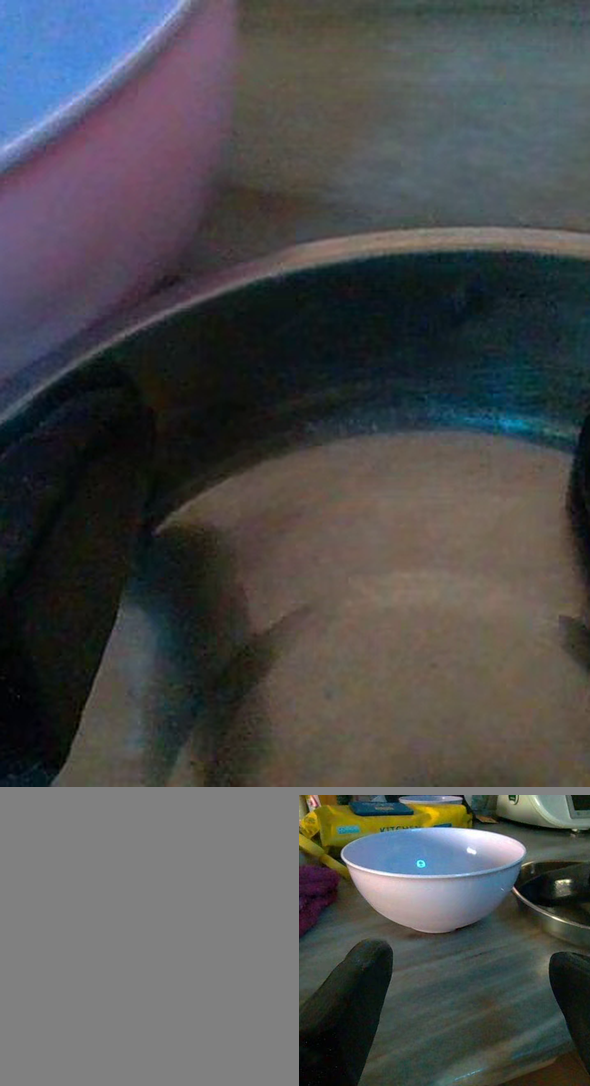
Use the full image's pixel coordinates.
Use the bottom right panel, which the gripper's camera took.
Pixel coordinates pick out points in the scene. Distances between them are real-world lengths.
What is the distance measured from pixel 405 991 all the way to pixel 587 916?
0.556 feet

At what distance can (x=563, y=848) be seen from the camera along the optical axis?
388 mm

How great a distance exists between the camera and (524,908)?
201 millimetres

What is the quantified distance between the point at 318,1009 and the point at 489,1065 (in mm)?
82

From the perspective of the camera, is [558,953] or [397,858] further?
[397,858]

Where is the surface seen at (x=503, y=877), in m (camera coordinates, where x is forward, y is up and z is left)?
(0.149, 0.038, -0.037)

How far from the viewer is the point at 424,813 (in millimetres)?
379

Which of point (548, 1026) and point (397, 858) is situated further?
point (397, 858)

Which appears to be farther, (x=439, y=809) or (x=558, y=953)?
(x=439, y=809)

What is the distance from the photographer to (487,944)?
18.2 centimetres

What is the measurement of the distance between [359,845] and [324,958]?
0.305 feet

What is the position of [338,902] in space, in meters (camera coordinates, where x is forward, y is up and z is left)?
(0.247, 0.038, 0.104)

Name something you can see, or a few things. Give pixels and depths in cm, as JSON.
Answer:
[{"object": "bowl", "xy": [432, 877], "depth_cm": 13.1}, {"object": "dish", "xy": [574, 925], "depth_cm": 16.6}]

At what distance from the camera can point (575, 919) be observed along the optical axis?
0.678ft

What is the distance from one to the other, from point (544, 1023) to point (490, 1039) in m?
0.030

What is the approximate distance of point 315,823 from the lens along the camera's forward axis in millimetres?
315

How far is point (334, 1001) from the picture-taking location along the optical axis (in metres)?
0.062

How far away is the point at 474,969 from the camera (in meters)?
0.161
